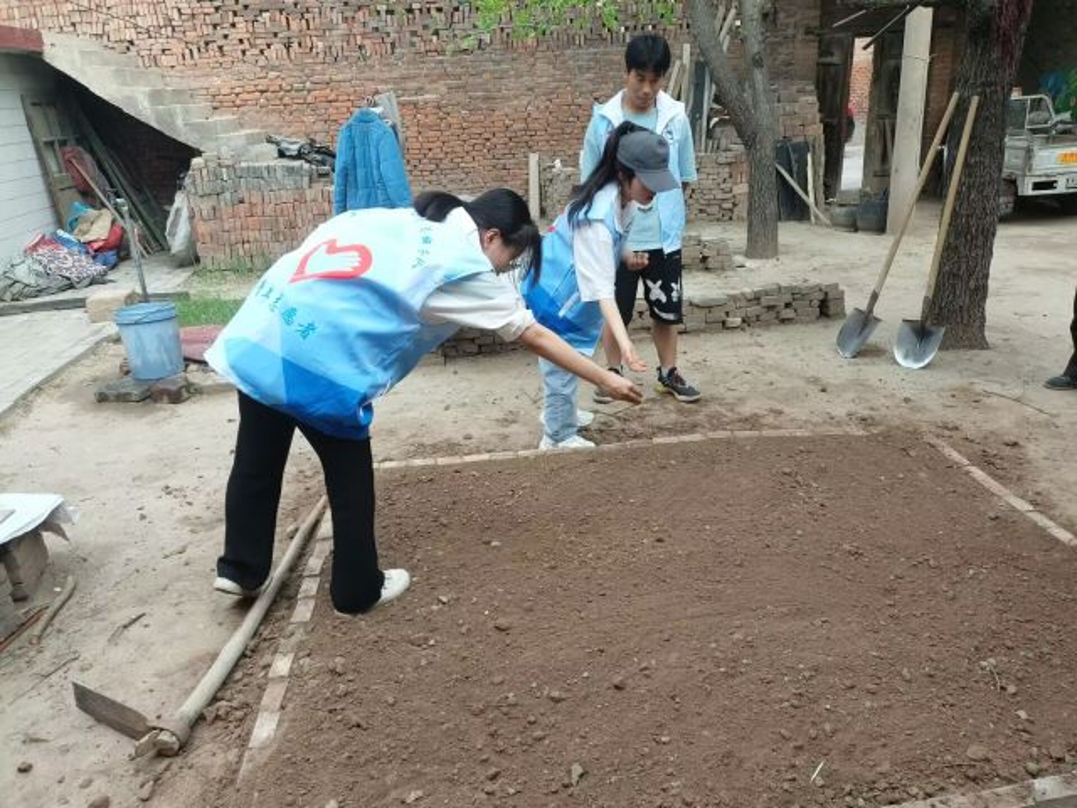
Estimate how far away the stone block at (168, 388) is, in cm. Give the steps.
Edge pixels: (150, 388), (190, 388)
True size ≈ 25.5 cm
Size in the image = 190 - 150 = 40 px
Focal length ≈ 830 px
Distance = focal length × true size / size in the image = 830 × 25.5 / 40 = 529.1 cm
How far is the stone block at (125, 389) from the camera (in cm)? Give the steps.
Edge pixels: (95, 392), (150, 391)
True size ≈ 34.9 cm
Size in the image = √((150 - 95)² + (392 - 391)²) = 55 px
Distance = focal length × true size / size in the image = 830 × 34.9 / 55 = 526.7 cm
